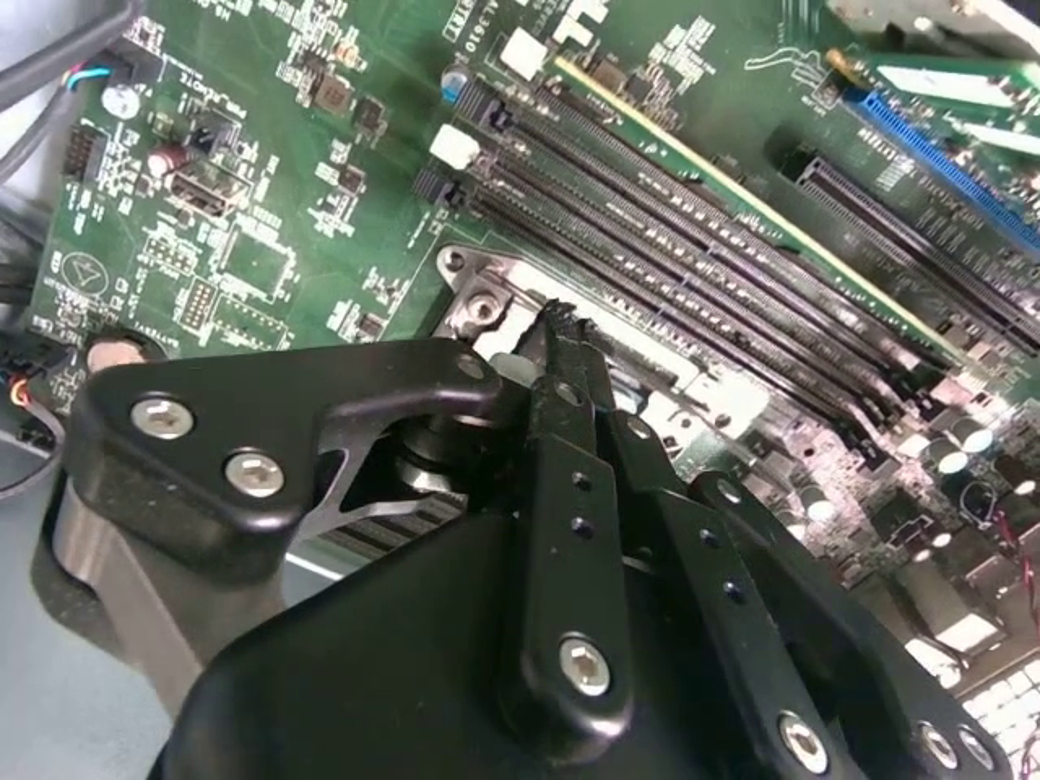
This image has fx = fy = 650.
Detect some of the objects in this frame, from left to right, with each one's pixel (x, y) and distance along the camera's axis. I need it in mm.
- green motherboard: [257, 194]; 164 mm
- green expansion card: [286, 174]; 161 mm
- black RAM slot: [504, 210]; 161 mm
- black RAM slot: [615, 238]; 166 mm
- black RAM slot: [683, 199]; 160 mm
- black RAM slot: [818, 177]; 150 mm
- black RAM slot: [845, 348]; 179 mm
- blue expansion slot: [870, 106]; 141 mm

